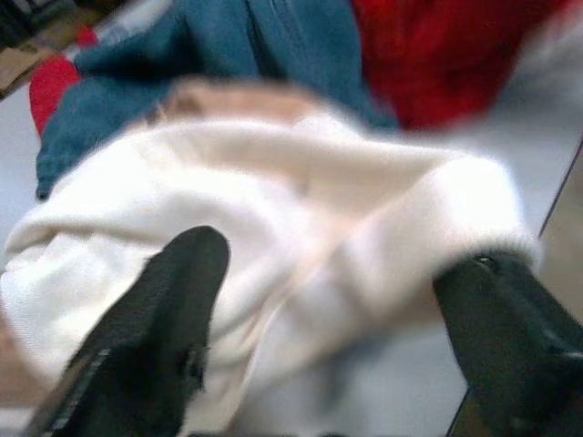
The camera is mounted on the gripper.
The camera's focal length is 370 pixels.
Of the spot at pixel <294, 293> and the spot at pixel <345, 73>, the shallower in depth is the spot at pixel <294, 293>.
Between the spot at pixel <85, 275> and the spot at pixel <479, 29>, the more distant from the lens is the spot at pixel <479, 29>.
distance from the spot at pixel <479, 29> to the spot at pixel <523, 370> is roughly 0.215m
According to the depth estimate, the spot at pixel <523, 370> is 0.063m from the camera.
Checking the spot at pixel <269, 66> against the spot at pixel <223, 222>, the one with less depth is the spot at pixel <223, 222>.
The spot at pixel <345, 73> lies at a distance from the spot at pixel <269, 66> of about 0.047m.
